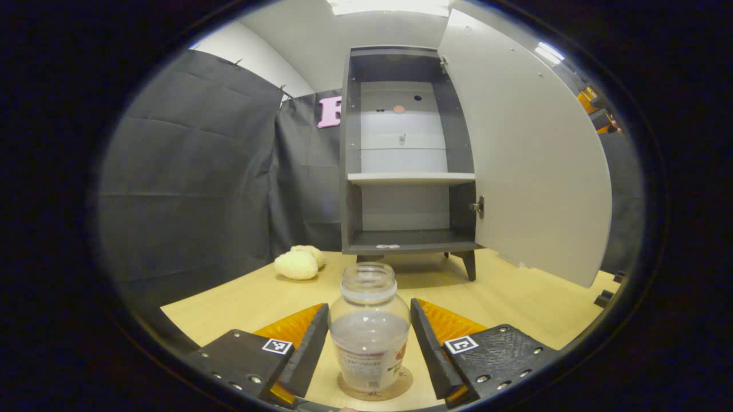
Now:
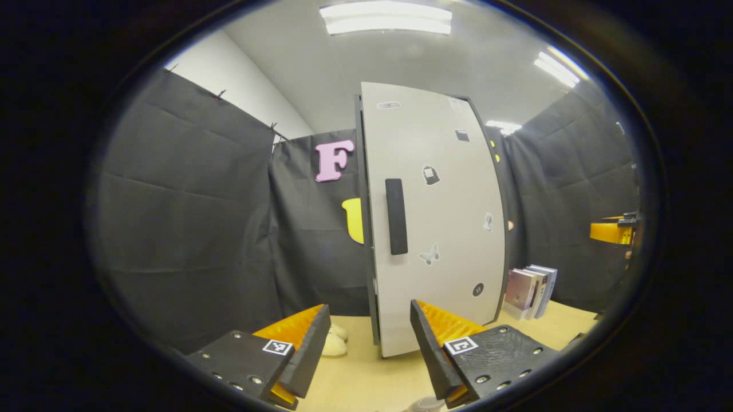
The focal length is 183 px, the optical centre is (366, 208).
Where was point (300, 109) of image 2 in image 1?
[308, 74]
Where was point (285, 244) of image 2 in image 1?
[283, 182]
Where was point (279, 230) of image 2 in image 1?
[279, 168]
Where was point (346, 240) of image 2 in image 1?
[339, 175]
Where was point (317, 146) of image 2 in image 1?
[321, 100]
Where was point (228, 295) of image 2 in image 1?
[220, 223]
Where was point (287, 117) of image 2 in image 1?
[294, 80]
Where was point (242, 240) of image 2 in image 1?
[243, 174]
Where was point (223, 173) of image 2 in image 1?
[232, 116]
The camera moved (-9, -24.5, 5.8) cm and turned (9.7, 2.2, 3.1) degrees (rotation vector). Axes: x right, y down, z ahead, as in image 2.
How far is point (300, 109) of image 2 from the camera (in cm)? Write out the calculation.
In image 1: (308, 74)
Lens distortion: too large to triangulate
Estimated depth ≈ 250.7 cm
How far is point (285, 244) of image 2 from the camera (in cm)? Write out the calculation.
In image 1: (283, 182)
Lens distortion: too large to triangulate
Estimated depth ≈ 109.4 cm
